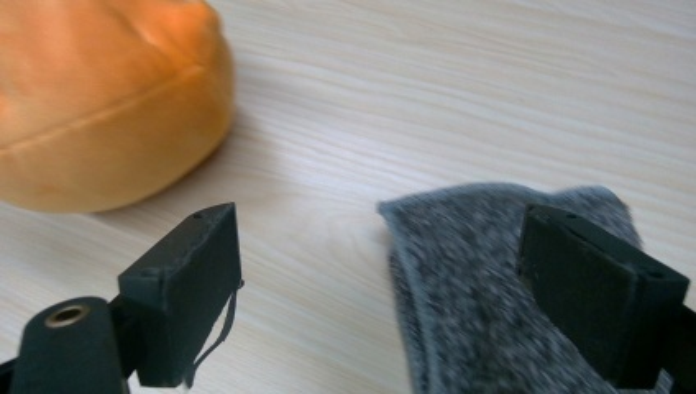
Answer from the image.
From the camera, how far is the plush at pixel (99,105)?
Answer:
14.5 centimetres.
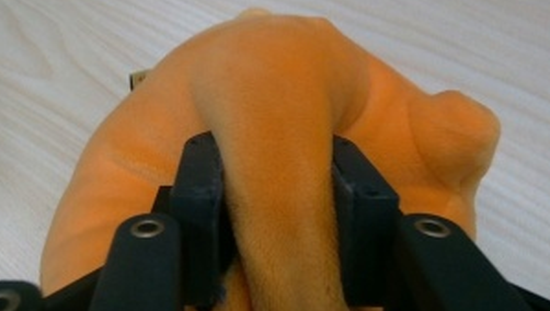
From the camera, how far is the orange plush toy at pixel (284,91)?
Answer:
9.5 centimetres.
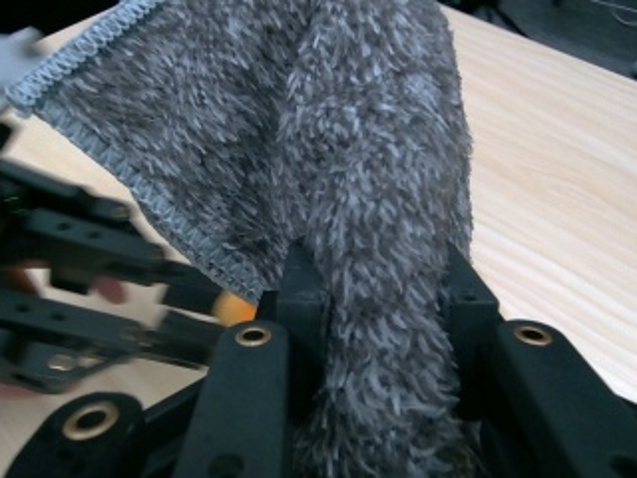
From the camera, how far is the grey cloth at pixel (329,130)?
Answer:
8.8 centimetres.
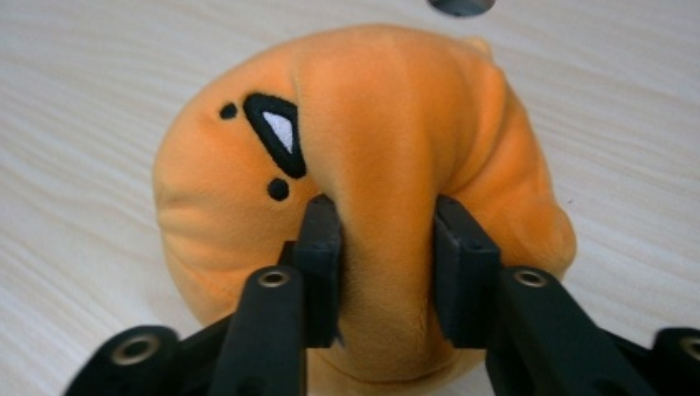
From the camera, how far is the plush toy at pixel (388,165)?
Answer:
9.0 centimetres.
